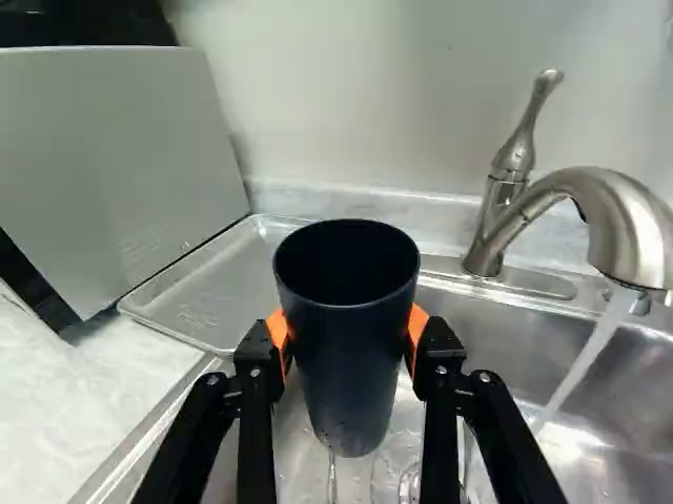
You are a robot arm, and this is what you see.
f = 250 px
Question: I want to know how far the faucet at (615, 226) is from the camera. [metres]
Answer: 0.155 metres

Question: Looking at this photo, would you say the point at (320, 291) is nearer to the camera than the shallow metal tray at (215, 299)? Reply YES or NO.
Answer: YES

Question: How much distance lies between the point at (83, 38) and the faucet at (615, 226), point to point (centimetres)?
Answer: 56.1 centimetres

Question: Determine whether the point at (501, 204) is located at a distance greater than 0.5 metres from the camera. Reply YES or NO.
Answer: NO

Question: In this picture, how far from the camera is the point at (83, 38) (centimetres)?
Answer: 28.1 centimetres

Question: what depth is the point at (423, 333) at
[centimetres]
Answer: 14.2 centimetres

